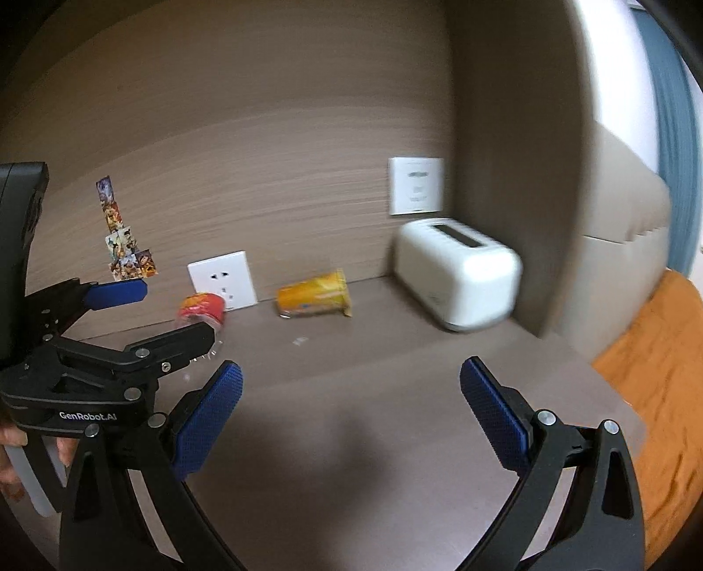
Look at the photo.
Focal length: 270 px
What's the range from the camera to the point at [202, 308]? Tell me briefly. Answer: Depth: 12 inches.
I'd like the distance from the camera to the point at [314, 294]. Tell me briefly. Answer: Roughly 13 inches.
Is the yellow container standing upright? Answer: No, it's lying on its side.
Give the depth of the point at [356, 178] relative to the camera. Answer in a sentence. Answer: It's 13 inches away.
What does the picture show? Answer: A gripper's view of a tabletop with a white slotted appliance and a couple of small containers against a wood-grain panel.
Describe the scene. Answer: A brown-grey surface in front of a wood-grain panel holds a rounded white appliance with a slot on top, a yellow container lying on its side and a clear container with a red top. Black gripper jaws with blue pads reach in from the bottom, and another gripper held by a hand is at the left. An orange cover and a blue curtain are visible at the right.
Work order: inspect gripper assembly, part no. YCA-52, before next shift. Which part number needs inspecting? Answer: YCA-52
